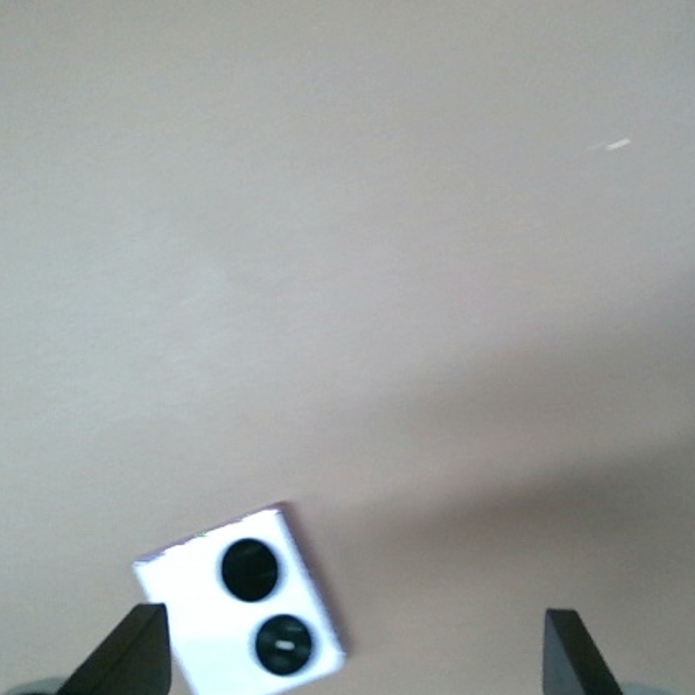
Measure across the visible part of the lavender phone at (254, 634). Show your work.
True size ≈ 8.5 cm
Endpoints: (209, 532), (280, 692)
Size in pixels = sqrt((280 - 209)^2 + (692 - 532)^2) = 175 px
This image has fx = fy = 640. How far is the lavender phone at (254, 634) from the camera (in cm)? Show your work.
Depth = focal length * true size / size in pixels = 640 * 8.5 / 175 = 31.1 cm
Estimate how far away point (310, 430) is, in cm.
30.7
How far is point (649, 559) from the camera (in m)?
0.311
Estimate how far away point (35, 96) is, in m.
0.293
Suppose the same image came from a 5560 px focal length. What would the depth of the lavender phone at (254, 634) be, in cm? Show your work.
Depth = focal length * true size / size in pixels = 5560 * 8.5 / 175 = 270.1 cm
